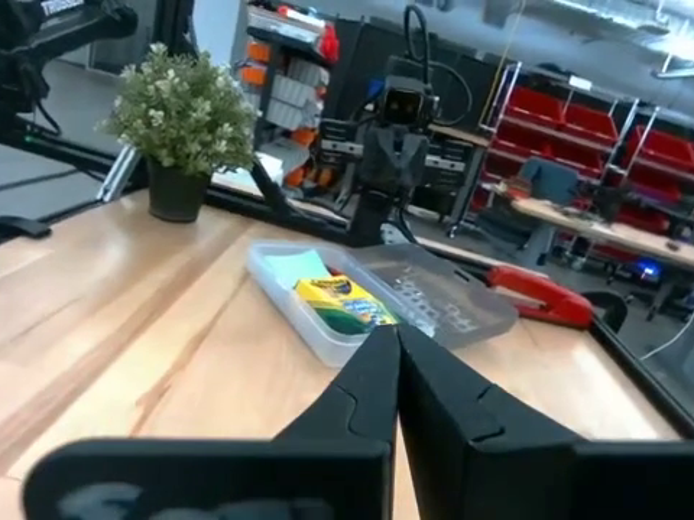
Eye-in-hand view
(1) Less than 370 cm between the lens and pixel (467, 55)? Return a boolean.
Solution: false
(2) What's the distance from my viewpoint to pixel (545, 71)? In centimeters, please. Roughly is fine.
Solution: 442 cm
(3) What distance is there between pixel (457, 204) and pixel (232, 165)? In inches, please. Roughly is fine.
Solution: 147 in
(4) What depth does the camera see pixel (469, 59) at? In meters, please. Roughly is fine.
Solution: 4.63 m
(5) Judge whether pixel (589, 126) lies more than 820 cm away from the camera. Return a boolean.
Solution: false
